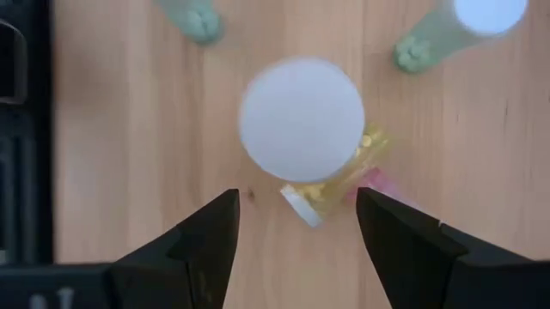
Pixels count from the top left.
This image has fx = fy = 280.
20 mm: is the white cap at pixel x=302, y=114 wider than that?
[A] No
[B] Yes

B

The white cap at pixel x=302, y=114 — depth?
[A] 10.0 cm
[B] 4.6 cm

A

